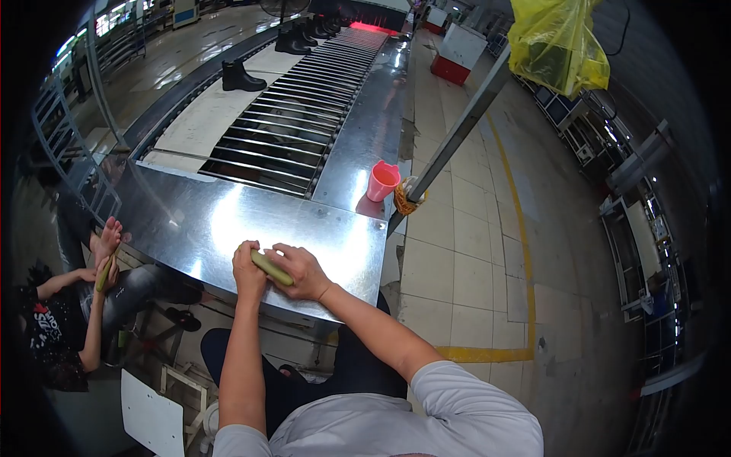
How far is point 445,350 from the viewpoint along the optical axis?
1.290m

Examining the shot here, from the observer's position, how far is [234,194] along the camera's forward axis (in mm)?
578

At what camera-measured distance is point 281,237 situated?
1.836 ft

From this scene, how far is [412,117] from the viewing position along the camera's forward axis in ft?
7.357

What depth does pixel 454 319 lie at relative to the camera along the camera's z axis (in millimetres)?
1388

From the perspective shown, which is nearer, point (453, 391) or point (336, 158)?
point (453, 391)

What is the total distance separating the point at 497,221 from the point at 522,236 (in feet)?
1.084

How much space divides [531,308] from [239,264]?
7.077 feet

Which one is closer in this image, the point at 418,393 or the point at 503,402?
the point at 503,402

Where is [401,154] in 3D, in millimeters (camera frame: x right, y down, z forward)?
(282, -699, 1915)

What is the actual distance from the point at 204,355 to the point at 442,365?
61.1 cm

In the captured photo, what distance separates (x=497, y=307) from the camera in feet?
5.038

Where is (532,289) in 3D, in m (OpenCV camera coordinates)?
(1.475, 0.490, 1.686)

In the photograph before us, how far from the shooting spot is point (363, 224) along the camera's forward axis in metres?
0.637

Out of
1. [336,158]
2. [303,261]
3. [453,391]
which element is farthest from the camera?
[336,158]

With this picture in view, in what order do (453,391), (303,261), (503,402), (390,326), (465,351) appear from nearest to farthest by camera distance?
(503,402)
(453,391)
(390,326)
(303,261)
(465,351)

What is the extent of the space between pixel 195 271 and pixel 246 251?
6.78 inches

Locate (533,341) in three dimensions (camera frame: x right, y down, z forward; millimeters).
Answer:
(1410, 910, 1480)

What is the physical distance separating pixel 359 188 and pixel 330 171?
0.108 metres

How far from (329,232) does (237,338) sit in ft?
1.144

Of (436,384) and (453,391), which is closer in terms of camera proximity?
(453,391)

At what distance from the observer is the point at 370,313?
44.8 cm

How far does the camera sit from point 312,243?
22.72 inches
